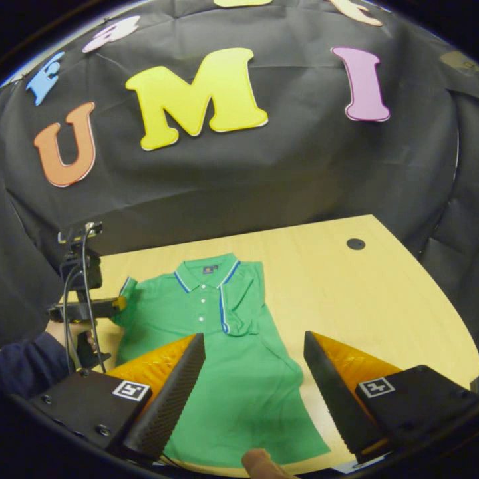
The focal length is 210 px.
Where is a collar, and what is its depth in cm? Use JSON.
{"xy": [191, 275], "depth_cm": 54.2}
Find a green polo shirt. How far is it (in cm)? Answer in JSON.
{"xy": [214, 287], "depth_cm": 50.1}
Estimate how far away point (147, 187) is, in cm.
55.2
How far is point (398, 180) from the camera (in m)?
0.570
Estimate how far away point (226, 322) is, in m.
0.395
